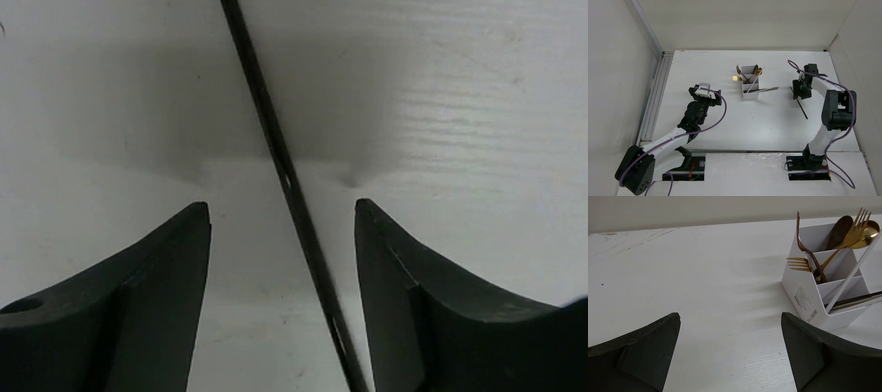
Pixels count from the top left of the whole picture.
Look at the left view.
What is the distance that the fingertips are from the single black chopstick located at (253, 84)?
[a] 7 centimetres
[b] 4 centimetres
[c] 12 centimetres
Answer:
b
